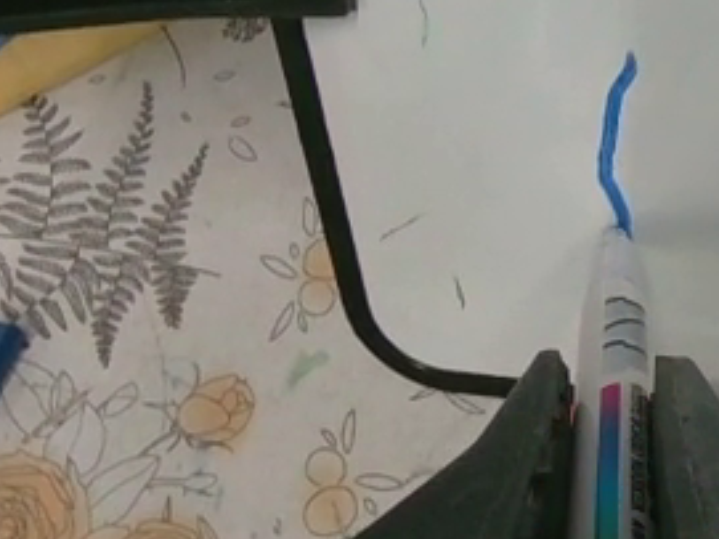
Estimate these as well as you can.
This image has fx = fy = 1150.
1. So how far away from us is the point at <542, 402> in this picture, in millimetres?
122
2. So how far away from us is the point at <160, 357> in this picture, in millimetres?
298
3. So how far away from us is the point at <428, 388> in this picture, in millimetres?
270
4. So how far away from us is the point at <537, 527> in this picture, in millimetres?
91
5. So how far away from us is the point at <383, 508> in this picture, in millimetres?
265
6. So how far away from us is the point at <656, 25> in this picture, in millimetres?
185
